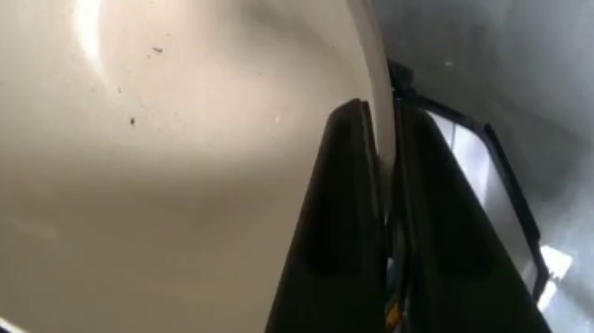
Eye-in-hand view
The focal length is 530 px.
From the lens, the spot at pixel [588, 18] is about 567 mm away.
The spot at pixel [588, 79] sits 585 mm from the camera.
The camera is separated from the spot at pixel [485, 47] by 627 mm.
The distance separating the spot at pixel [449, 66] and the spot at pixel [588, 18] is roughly 169 mm.
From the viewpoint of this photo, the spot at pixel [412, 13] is 655 mm away.
